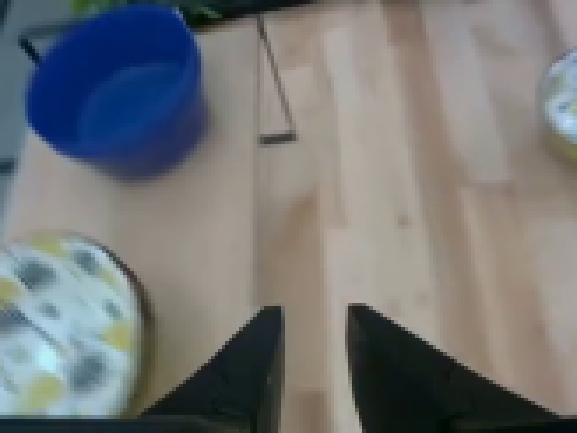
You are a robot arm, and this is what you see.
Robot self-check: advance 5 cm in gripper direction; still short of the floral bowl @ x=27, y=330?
Yes.
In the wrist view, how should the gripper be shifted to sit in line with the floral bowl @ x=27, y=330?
Left: 13.3 cm, down: 5.9 cm.
